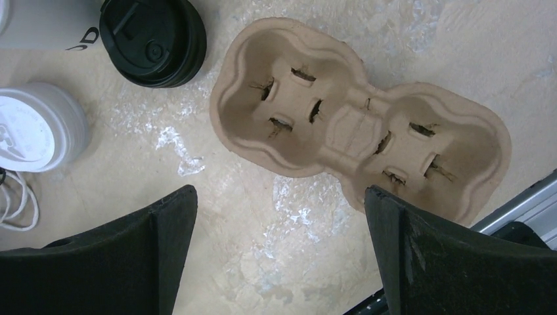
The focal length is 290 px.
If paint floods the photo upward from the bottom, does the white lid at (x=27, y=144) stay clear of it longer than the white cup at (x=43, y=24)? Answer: no
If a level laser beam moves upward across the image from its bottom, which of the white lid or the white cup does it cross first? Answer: the white lid
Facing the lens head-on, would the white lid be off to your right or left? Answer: right
